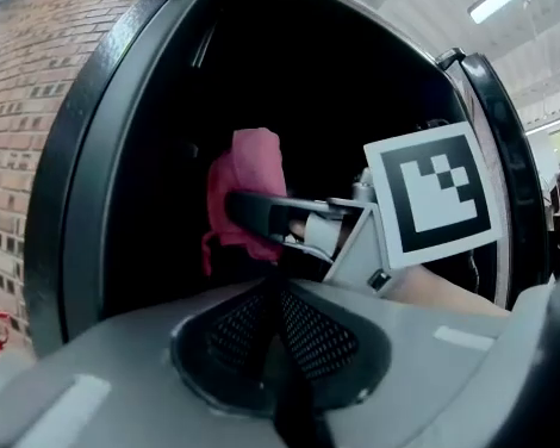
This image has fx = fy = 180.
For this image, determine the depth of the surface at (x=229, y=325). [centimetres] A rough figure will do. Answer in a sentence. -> It's about 8 centimetres away.
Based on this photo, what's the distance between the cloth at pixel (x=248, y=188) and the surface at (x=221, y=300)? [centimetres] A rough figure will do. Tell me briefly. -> Looks like 11 centimetres.
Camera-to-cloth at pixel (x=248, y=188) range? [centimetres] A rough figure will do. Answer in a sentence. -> That's 16 centimetres.
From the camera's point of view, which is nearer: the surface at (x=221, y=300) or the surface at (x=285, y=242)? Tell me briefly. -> The surface at (x=221, y=300), by the look of it.
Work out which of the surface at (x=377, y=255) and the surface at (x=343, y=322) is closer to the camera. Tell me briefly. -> the surface at (x=343, y=322)
